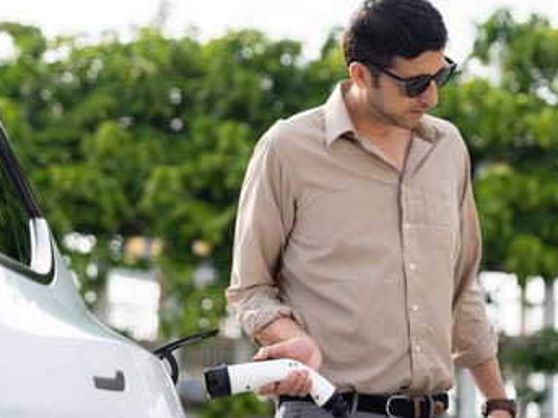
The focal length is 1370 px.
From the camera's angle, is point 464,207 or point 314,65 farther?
point 314,65

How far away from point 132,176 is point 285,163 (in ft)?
16.3

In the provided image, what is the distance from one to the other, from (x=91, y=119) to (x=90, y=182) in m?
0.45

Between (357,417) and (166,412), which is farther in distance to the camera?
(357,417)

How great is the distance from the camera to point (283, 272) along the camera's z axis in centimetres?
248

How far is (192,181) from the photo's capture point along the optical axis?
282 inches

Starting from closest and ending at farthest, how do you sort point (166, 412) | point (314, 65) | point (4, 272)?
point (4, 272) < point (166, 412) < point (314, 65)

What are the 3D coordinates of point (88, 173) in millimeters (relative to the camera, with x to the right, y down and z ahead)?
(-1001, -188, 7313)

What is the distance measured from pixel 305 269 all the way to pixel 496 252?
164 inches

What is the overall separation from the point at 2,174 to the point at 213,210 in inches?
216

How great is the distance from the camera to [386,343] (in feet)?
7.88

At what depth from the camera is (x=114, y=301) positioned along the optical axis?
7.35 meters

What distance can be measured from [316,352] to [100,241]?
521 cm

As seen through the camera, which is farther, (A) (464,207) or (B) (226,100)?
(B) (226,100)

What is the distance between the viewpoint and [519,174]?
21.8 feet

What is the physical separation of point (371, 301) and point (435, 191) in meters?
0.26

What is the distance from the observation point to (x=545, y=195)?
6.45m

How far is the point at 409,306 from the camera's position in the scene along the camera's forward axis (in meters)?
2.43

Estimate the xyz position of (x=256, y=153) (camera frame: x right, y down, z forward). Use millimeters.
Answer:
(-42, -102, 2532)

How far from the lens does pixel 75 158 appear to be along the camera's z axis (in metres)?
7.67

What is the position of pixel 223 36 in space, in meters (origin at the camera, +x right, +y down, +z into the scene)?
(-0.30, -0.93, 7.42)

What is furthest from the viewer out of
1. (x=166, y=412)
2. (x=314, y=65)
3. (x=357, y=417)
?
(x=314, y=65)

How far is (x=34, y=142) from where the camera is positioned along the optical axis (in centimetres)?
759
